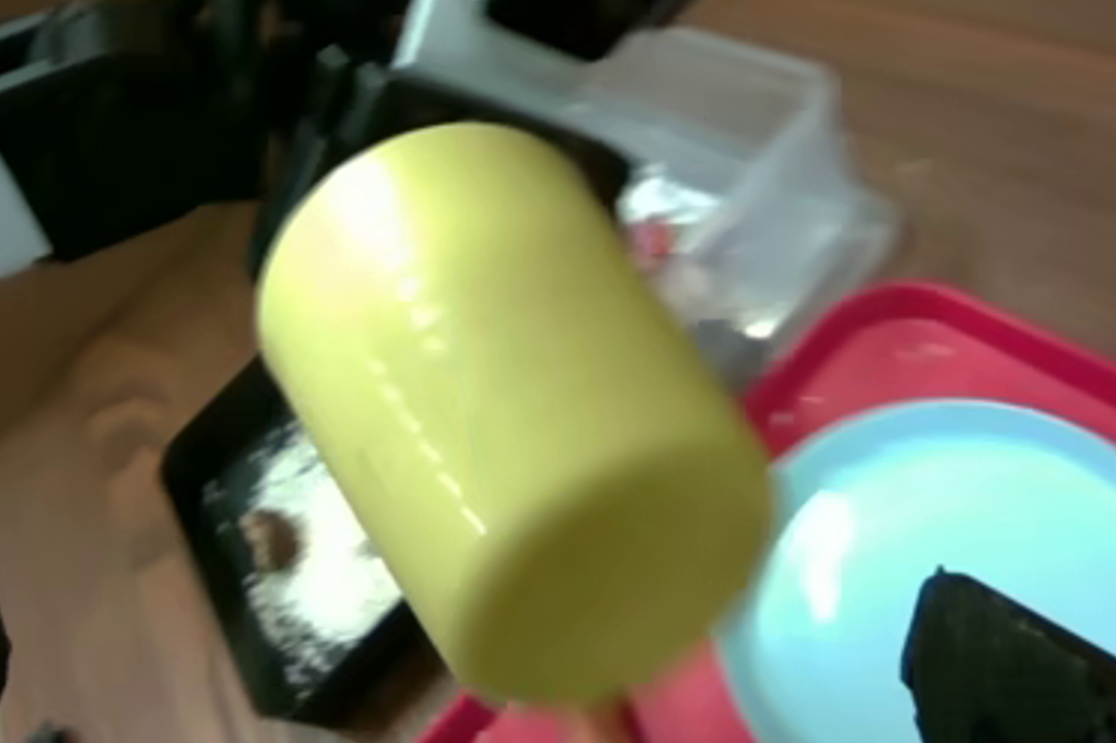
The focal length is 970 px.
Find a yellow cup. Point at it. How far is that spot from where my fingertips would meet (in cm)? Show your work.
Where the fingertips would meet: at (446, 618), depth ≈ 9.5 cm
Yellow cup: at (514, 410), depth ≈ 13.9 cm
Ahead = object depth - fingertip depth = 13.9 - 9.5 = 4.4 cm
Right of the fingertips ≈ 1.0 cm
Down from the fingertips ≈ -1.4 cm
Distance = √(ahead² + right² + down²) = √(4.4² + 1.0² + (-1.4)²) = 4.7 cm
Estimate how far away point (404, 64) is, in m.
0.242
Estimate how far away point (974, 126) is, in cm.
53.7
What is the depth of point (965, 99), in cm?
55.1
